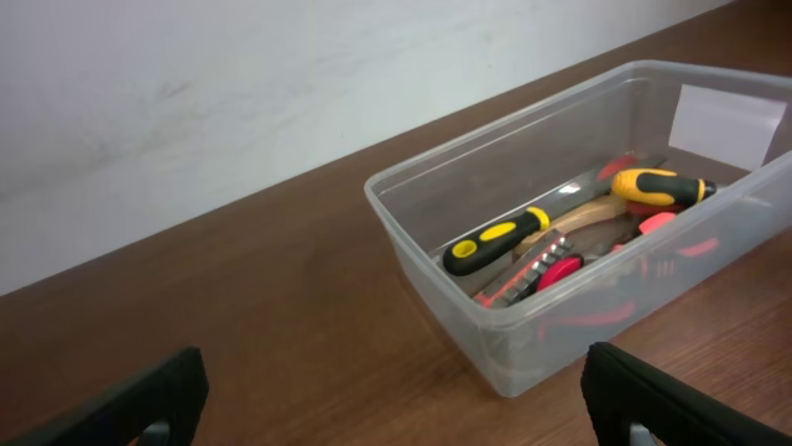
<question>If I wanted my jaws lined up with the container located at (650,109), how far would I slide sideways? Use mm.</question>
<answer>255 mm right.</answer>
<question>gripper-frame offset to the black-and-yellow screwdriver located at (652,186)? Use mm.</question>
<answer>216 mm right, 47 mm down, 245 mm forward.</answer>
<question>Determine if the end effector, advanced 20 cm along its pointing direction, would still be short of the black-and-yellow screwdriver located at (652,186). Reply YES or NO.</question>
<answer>YES.</answer>
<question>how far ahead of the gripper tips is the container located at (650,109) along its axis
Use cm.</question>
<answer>34.1 cm.</answer>
